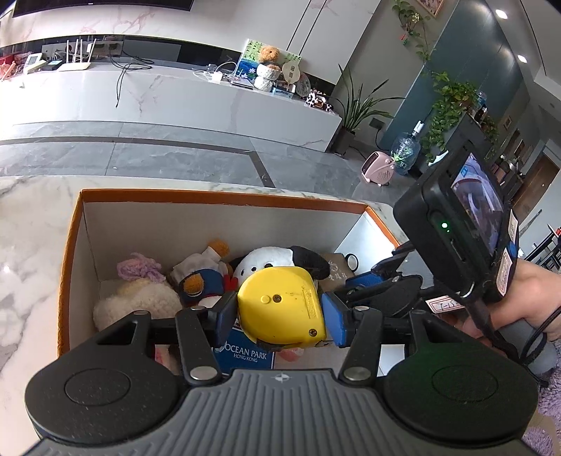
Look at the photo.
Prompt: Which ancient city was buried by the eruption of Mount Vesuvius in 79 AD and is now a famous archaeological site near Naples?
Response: The city was Pompeii.

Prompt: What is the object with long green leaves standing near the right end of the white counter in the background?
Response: It is a potted plant.

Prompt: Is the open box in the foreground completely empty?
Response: No, the box has several things inside it.

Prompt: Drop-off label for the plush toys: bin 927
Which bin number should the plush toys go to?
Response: The plush toys should go to bin 927.

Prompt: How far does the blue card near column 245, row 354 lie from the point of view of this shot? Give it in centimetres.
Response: 17.4 centimetres

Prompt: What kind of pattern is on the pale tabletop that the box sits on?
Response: The tabletop has a veined, marble-like pattern.

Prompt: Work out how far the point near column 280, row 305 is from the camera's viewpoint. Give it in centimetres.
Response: 13.8 centimetres

